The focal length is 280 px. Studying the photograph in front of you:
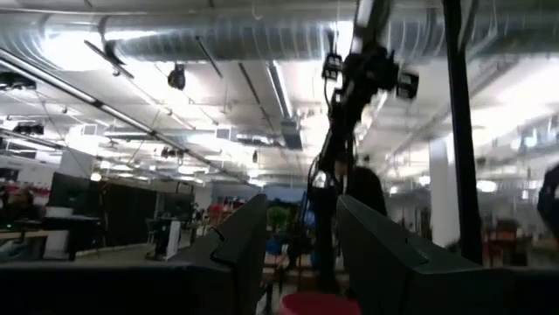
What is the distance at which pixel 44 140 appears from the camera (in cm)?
487.2

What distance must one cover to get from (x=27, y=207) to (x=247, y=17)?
3488 mm

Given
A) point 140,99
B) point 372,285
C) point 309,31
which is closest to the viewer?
point 372,285

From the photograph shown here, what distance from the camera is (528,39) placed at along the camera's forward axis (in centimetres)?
218.9

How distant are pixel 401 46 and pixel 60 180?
4.274 metres

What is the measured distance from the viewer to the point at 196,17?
2.567m

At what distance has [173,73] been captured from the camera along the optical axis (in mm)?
3638

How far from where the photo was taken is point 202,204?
5769mm

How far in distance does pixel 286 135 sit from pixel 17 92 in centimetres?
416.5

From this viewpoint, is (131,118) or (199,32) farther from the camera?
(131,118)

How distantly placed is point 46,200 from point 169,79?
7.069 feet

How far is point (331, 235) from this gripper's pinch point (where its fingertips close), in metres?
0.711

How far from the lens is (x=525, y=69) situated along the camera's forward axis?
3.052 metres

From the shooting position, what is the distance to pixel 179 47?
274.0cm

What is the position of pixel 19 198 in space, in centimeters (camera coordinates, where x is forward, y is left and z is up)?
(338.0, 316.5, -46.2)

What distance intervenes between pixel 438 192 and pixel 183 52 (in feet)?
12.635

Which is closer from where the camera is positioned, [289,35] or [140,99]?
[289,35]

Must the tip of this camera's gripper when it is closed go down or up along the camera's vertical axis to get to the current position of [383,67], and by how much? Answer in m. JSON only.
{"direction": "up", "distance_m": 0.192}

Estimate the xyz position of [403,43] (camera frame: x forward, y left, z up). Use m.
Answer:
(2.373, -1.034, 0.983)

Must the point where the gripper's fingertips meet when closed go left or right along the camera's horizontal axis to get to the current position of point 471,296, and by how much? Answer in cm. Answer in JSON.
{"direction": "right", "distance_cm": 1.9}

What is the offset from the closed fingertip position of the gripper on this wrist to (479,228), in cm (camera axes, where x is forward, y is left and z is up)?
(59.1, -48.4, -15.3)

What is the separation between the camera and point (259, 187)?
572.2 cm

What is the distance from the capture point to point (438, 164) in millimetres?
4265

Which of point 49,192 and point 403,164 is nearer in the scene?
point 49,192

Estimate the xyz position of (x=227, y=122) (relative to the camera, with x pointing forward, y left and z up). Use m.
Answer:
(5.182, 0.990, 0.691)

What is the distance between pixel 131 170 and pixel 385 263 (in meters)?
6.157

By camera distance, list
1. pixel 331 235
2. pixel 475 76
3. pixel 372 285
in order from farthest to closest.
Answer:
pixel 475 76, pixel 331 235, pixel 372 285
